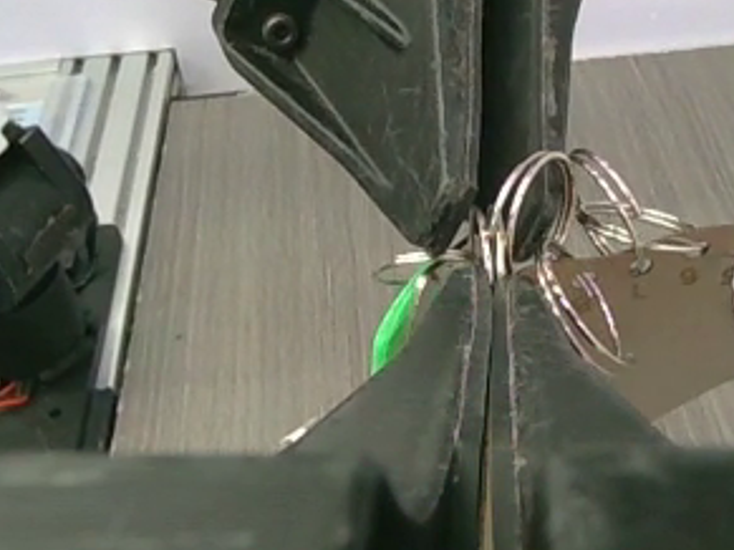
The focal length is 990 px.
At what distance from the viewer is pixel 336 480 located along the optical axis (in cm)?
3.9

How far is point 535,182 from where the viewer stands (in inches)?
6.18

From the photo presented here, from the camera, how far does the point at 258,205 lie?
689mm

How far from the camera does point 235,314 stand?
2.046 feet

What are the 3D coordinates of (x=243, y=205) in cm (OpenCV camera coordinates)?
(-8.2, -4.8, 69.1)

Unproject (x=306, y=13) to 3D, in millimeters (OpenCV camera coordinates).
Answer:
(-12, -52, 196)

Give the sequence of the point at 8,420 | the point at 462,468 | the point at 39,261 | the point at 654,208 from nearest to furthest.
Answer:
1. the point at 462,468
2. the point at 39,261
3. the point at 8,420
4. the point at 654,208

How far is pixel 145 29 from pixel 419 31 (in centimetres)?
69.9

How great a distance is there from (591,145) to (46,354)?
379 millimetres

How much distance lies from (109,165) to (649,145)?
38.5 cm

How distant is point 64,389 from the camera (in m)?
0.585

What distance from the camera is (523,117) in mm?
164

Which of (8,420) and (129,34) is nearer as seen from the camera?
(8,420)

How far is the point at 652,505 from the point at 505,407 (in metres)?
0.061

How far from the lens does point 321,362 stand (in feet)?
1.930

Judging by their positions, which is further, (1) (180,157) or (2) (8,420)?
(1) (180,157)

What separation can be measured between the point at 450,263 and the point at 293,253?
49.7 cm

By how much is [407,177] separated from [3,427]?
468mm

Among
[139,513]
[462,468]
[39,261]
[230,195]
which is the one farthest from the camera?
[230,195]

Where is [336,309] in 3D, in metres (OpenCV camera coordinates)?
(-0.017, 0.020, 0.615)

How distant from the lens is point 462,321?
120 mm

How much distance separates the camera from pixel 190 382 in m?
0.590

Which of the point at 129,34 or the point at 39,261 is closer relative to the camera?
the point at 39,261
